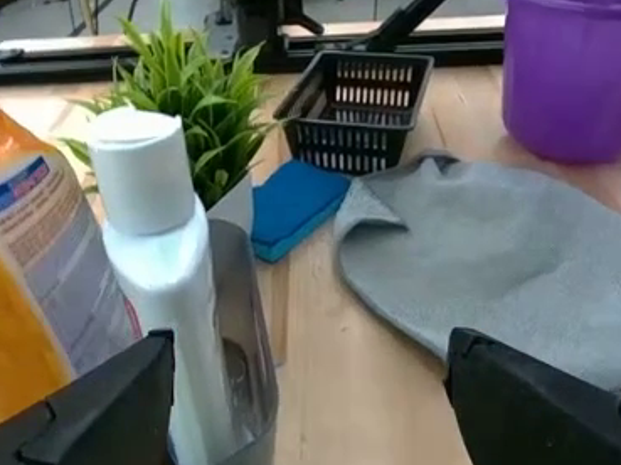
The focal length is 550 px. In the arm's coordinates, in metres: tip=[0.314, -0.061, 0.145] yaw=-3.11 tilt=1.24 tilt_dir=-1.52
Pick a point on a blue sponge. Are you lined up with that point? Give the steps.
Blue sponge: pixel (302, 192)
Spot straight below the gripper: below the picture
Offset right in the picture ≈ 0.011 m
Offset up in the picture ≈ 0.284 m
Picture right, in the arm's axes = (cos(yaw), sin(yaw)) = (cos(-3.11), sin(-3.11)) = (-1.000, -0.032)
Picture up, in the arm's axes = (-sin(yaw), cos(yaw)) = (0.032, -1.000)
Move = offset right · picture right + offset up · picture up = 0.011 · (-1.000, -0.032) + 0.284 · (0.032, -1.000) = (-0.002, -0.284) m
New position = tip + move = (0.314, -0.061) + (-0.002, -0.284) = (0.312, -0.345) m
Length of the move = √((-0.002)² + (-0.284)²) = 0.284 m
Lined up (within 0.02 m)? 0.284 ≥ 0.02, so no
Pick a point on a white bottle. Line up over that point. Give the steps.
White bottle: pixel (155, 235)
Spot straight below the gripper: below the picture
Offset right in the picture ≈ -0.040 m
Offset up in the picture ≈ 0.051 m
Picture right, in the arm's axes = (cos(yaw), sin(yaw)) = (cos(-3.11), sin(-3.11)) = (-1.000, -0.032)
Picture up, in the arm's axes = (-sin(yaw), cos(yaw)) = (0.032, -1.000)
Move = offset right · picture right + offset up · picture up = -0.040 · (-1.000, -0.032) + 0.051 · (0.032, -1.000) = (0.042, -0.050) m
New position = tip + move = (0.314, -0.061) + (0.042, -0.050) = (0.356, -0.111) m
Length of the move = √(0.042² + (-0.050)²) = 0.065 m
Lined up already (within 0.02 m)? 0.065 ≥ 0.02, so no
